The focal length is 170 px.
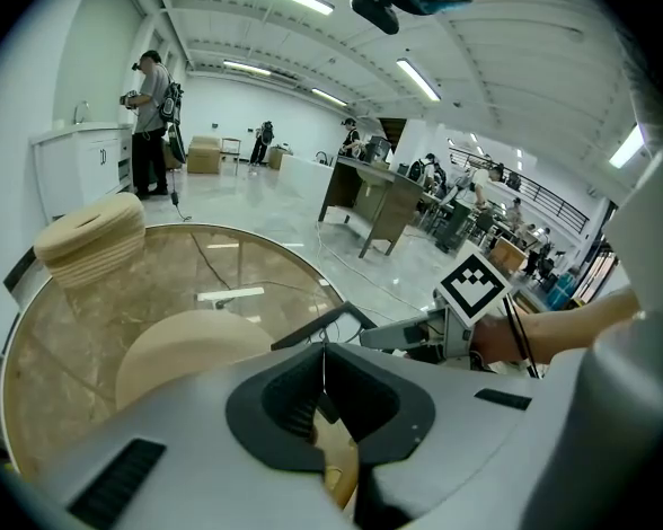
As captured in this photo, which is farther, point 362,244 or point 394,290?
point 362,244

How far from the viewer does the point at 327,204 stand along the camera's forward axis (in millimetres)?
1882

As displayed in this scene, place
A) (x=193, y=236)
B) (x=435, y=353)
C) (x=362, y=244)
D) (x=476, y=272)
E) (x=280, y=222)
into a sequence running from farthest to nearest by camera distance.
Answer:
(x=362, y=244) > (x=280, y=222) > (x=193, y=236) > (x=435, y=353) > (x=476, y=272)

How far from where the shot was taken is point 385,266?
1.571 meters

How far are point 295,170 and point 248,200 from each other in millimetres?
1338

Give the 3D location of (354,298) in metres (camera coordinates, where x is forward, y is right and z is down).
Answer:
(1.058, 0.146, 0.209)

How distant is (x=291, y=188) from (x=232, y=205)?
1.618 meters

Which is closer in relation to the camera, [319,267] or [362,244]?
[319,267]

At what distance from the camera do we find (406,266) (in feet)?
5.705

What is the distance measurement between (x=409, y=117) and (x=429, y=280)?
15.679 ft

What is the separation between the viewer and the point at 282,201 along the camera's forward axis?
7.242 ft

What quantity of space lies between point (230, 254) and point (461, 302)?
1.511 ft

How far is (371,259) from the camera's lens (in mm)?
1582

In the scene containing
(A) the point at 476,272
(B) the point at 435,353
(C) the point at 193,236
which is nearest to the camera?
(A) the point at 476,272

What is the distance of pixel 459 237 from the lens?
3294mm

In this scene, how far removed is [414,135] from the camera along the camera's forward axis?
12.486 feet

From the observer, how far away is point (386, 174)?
120.1 cm

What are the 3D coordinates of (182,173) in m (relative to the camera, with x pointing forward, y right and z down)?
(2.178, -2.646, -1.647)

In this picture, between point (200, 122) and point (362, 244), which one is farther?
point (200, 122)

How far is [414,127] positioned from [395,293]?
506.7cm

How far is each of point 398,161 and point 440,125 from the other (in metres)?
1.535

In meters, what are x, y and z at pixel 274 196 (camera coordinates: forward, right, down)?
(2.271, -0.813, -0.986)

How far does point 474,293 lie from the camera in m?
0.149
